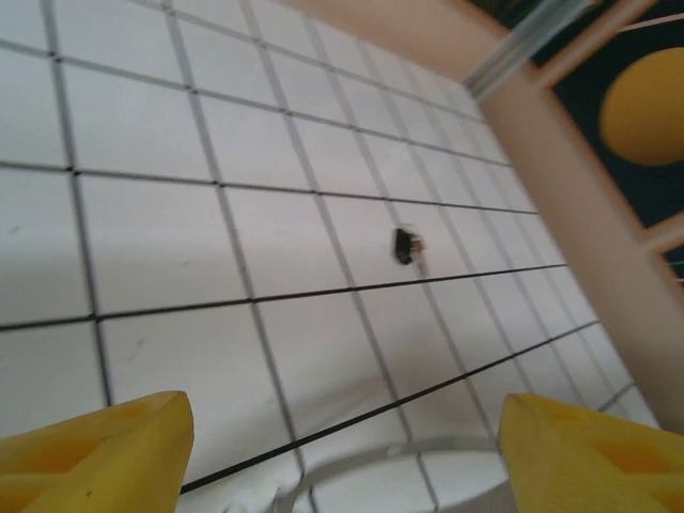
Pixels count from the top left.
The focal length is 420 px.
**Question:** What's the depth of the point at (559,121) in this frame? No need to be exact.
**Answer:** About 76 cm.

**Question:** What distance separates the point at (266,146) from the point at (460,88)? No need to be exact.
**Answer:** About 56 cm, straight-line.

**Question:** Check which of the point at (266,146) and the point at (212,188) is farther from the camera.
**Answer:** the point at (266,146)

